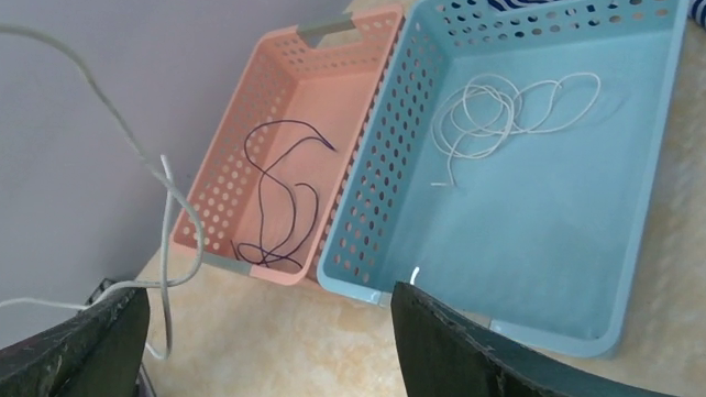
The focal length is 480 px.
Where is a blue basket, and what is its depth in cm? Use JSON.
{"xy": [530, 238], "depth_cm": 37.7}
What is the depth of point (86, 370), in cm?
10.0
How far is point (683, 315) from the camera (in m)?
0.302
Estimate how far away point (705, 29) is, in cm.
35.9
